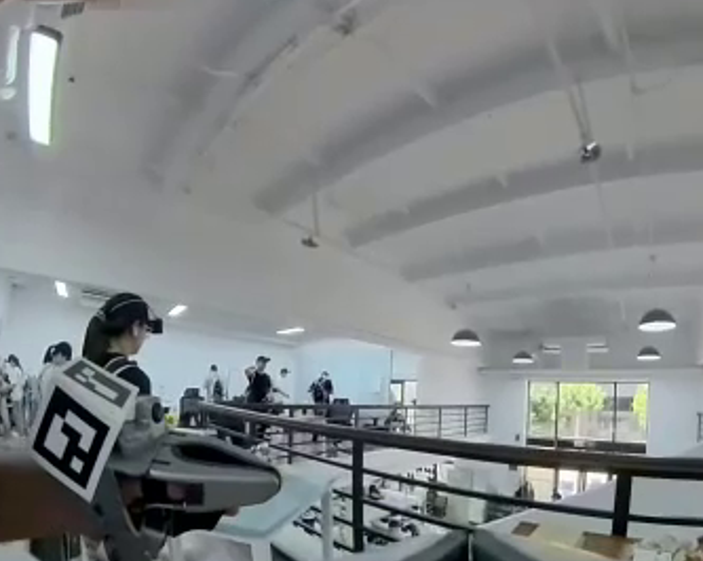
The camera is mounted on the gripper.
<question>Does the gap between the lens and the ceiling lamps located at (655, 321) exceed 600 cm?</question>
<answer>nope</answer>
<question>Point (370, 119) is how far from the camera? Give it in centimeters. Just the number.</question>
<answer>313.9</answer>
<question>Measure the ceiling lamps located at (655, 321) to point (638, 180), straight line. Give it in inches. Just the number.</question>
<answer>71.8</answer>
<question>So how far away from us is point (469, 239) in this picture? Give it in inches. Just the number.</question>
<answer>198.3</answer>
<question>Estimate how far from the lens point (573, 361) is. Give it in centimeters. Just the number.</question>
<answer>486.9</answer>
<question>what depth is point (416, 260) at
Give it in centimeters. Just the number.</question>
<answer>606.2</answer>
